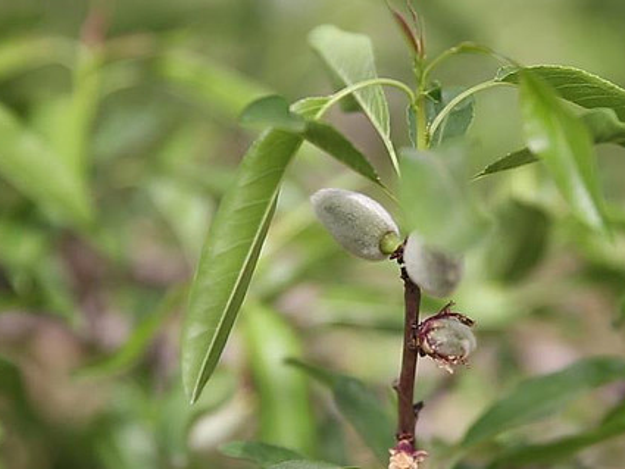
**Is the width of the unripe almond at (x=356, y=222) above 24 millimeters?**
no

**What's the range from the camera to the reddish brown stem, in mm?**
around 359 millimeters

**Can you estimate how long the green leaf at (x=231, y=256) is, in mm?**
around 54 millimeters

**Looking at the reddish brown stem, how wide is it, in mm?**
around 3 millimeters

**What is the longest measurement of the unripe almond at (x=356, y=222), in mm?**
around 19 millimeters

